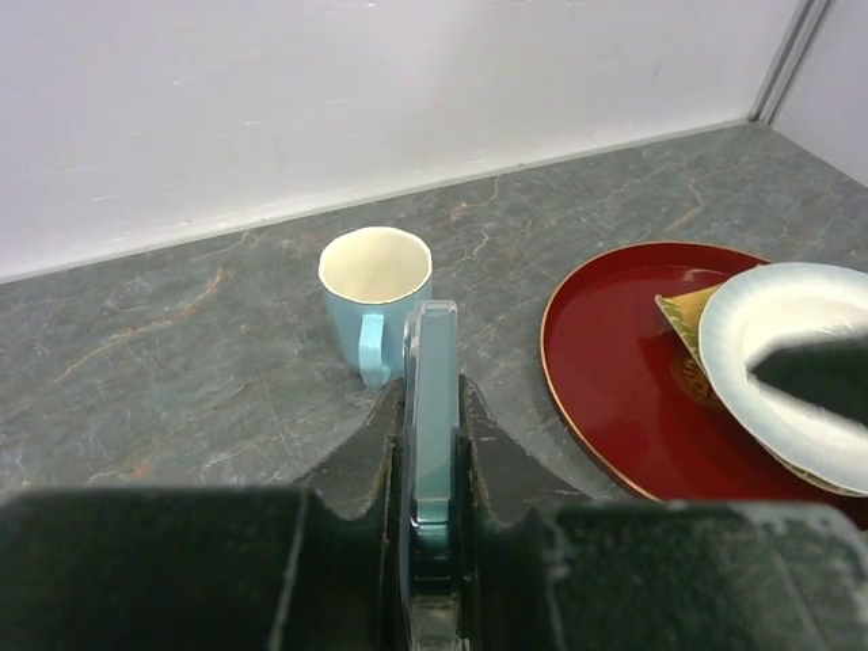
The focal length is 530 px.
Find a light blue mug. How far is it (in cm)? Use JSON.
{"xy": [375, 270], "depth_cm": 41.6}
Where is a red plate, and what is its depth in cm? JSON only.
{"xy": [631, 392], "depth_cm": 44.0}
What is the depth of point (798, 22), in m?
0.701
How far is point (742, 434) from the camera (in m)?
0.412
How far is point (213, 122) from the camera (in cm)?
53.2
